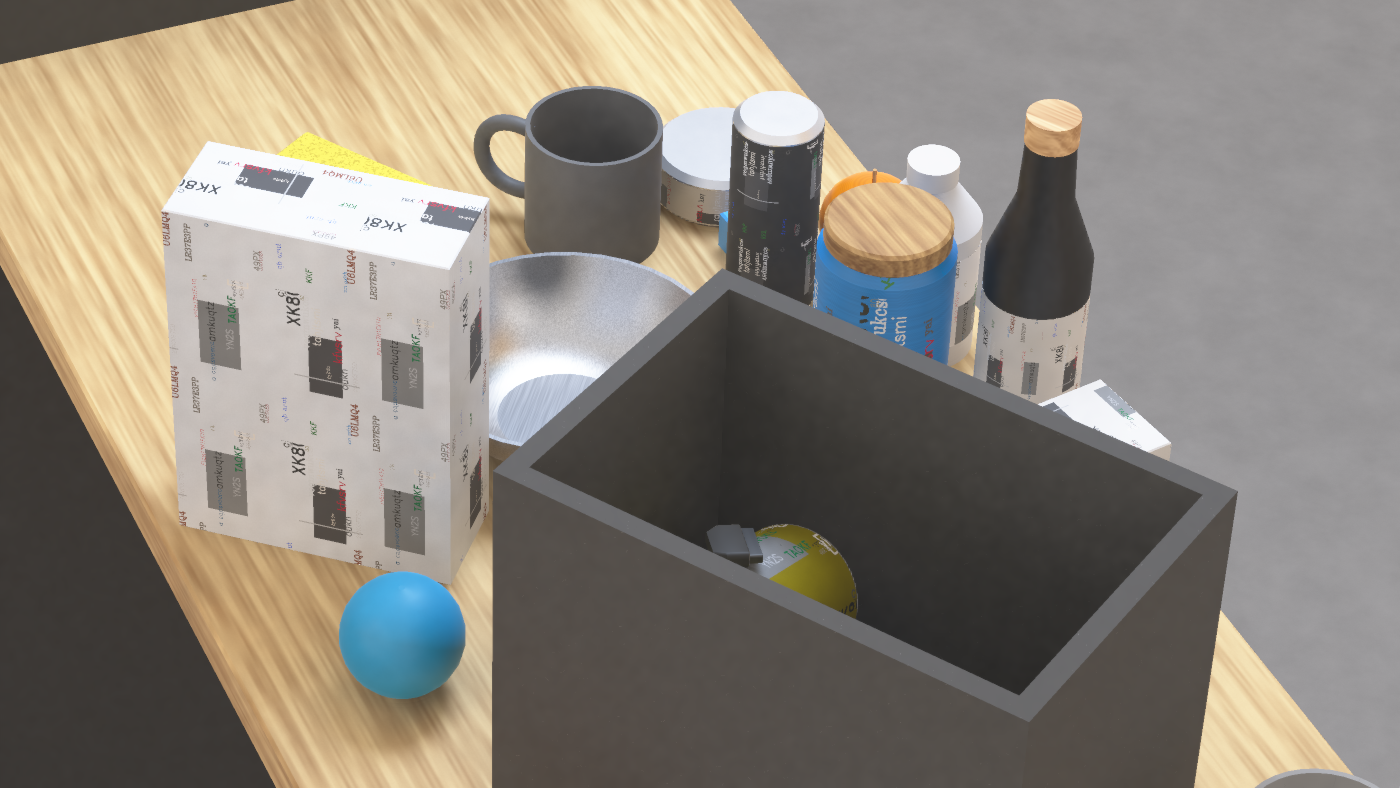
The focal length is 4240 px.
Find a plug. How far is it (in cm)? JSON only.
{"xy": [734, 544], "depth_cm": 212.3}
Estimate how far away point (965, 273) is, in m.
2.433
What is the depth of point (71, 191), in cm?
257.6
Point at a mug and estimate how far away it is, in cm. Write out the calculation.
Pixel: (585, 172)
Edge pixels: (564, 251), (570, 88)
Size in pixels = √((570 − 564)² + (251 − 88)²) = 163 px
Physical size ≈ 10.2 cm
Distance from the camera = focal length × physical size ÷ size in pixels = 4240 × 10.2 ÷ 163 = 265.3 cm
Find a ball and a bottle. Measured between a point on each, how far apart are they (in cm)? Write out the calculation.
Ball: pixel (402, 635), depth ≈ 219.3 cm
Bottle: pixel (1038, 268), depth ≈ 230.4 cm
Offset in the image plane ≈ 38.9 cm
Depth offset = 230.4 − 219.3 = 11.1 cm
Straight-line distance = √(offset in the image plane² + depth offset²) = √(38.9² + 11.1²) = 40.5 cm
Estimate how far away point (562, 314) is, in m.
2.460
